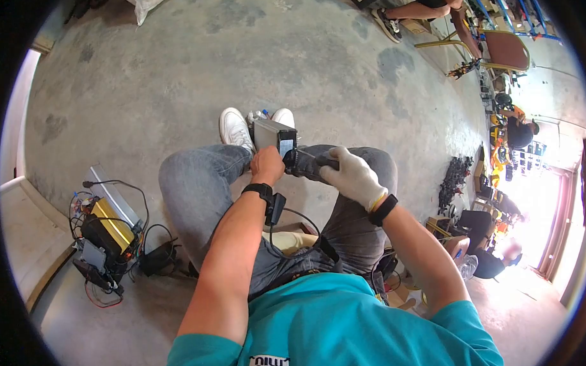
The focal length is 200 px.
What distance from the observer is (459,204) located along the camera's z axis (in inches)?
47.71

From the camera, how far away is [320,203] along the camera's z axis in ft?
2.998

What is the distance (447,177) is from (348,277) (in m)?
1.308

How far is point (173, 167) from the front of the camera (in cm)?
27.8

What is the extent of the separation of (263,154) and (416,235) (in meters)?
0.361

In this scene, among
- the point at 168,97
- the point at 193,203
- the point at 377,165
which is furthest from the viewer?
the point at 168,97

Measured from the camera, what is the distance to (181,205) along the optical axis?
0.911 ft

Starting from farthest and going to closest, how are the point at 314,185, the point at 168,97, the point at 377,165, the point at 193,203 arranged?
the point at 314,185
the point at 168,97
the point at 377,165
the point at 193,203

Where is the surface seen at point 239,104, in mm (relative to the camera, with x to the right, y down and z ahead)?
(-206, -300, 691)

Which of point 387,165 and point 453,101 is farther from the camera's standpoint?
point 453,101

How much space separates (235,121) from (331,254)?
20.85 inches

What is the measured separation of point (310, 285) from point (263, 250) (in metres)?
0.127

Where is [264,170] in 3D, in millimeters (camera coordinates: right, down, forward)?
(-61, -26, 415)

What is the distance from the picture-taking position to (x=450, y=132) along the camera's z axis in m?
1.051

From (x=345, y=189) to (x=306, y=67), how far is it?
1.999 ft

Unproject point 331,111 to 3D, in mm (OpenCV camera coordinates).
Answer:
(173, -321, 825)

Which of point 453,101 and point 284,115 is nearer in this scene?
point 284,115

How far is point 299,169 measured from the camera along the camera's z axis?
631mm

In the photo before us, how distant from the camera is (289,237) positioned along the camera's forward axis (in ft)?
1.734

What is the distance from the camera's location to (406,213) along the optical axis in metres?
0.302

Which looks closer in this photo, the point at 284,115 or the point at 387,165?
the point at 387,165

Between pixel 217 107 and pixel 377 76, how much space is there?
2.480 ft

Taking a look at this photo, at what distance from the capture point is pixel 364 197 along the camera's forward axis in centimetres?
34.2
